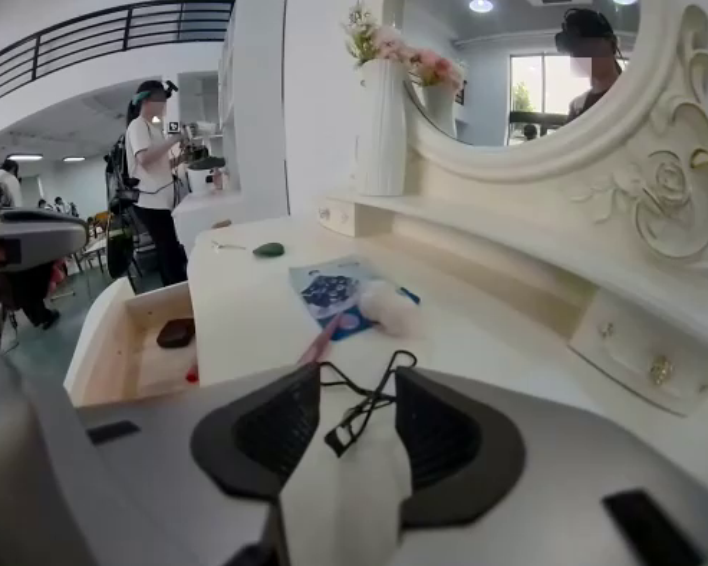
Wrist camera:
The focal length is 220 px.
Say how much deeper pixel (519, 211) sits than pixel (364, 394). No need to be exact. 106 mm
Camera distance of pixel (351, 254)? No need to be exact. 353 mm
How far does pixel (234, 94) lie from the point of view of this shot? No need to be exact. 727 mm
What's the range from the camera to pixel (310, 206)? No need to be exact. 891 mm
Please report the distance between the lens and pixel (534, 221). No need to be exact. 238 mm
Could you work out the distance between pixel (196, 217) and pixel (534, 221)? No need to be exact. 1253 mm
